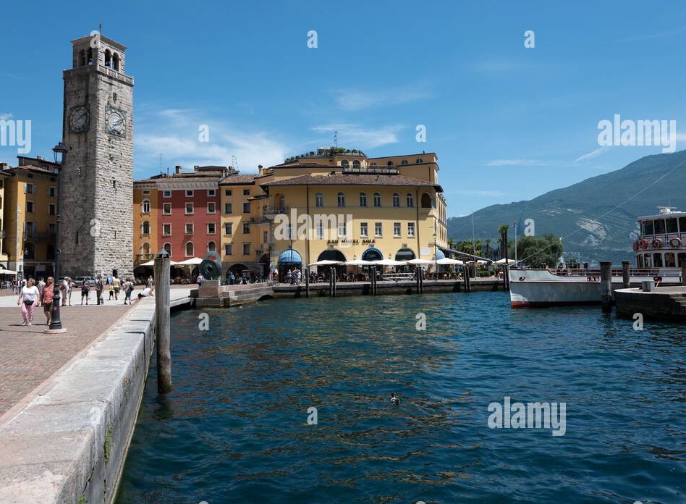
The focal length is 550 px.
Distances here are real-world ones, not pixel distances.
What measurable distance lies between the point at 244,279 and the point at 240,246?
8.90 metres

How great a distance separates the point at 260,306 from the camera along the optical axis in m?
36.4

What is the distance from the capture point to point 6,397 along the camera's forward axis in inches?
283

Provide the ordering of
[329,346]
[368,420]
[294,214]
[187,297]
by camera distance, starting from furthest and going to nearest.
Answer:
[294,214] > [187,297] > [329,346] > [368,420]

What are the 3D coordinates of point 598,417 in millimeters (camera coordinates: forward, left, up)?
(10090, -4588, -2982)

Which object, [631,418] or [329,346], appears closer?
[631,418]

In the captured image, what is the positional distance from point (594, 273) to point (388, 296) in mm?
14768

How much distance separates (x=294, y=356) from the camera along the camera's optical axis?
16636mm

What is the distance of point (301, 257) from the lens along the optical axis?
52.5 m

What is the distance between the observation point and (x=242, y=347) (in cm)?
1851

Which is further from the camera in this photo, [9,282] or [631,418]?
[9,282]

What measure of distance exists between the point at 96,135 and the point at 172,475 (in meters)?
52.2

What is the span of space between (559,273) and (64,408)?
118 ft

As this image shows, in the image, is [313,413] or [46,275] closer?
[313,413]

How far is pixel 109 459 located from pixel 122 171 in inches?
2133

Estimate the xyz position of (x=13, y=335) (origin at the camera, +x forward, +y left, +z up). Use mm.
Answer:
(14287, 8897, -2254)

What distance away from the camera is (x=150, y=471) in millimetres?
7597

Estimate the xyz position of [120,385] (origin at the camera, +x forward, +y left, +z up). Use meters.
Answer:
(7.60, 3.17, -1.90)

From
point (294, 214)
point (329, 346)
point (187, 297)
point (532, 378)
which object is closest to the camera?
point (532, 378)

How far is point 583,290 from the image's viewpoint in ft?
116

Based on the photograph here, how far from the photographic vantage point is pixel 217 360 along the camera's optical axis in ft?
53.2

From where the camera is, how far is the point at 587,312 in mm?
31192

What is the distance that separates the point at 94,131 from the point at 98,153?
2.20m
